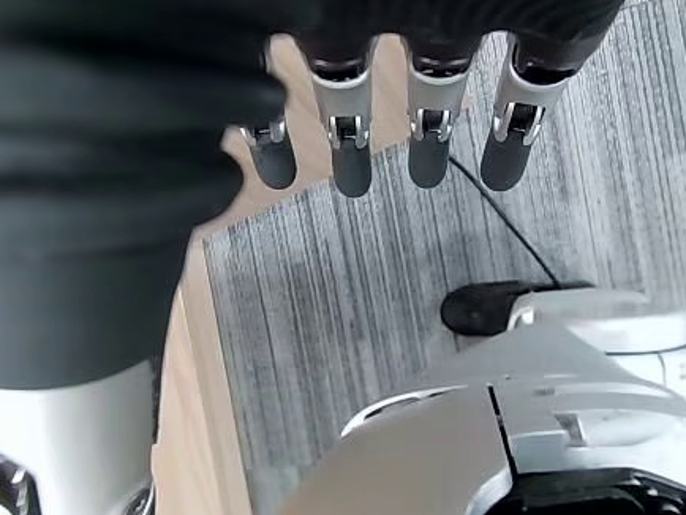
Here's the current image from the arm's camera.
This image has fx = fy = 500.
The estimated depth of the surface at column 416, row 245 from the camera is 65.4 centimetres.
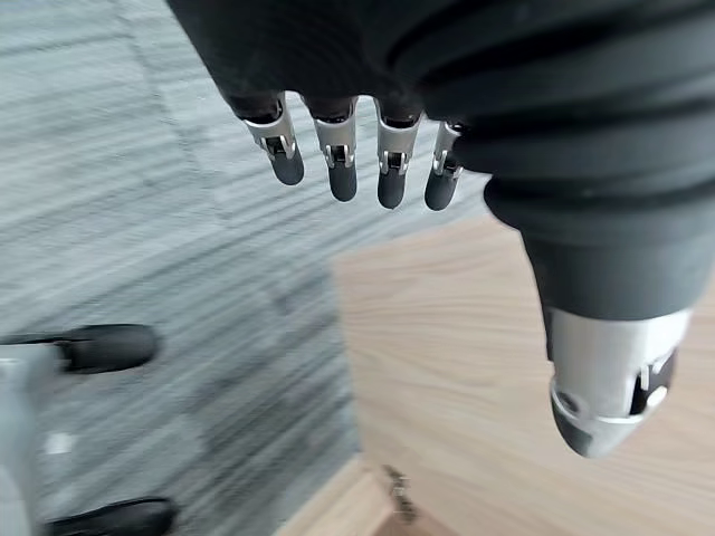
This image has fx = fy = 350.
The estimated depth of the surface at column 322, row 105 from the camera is 11.8 centimetres.
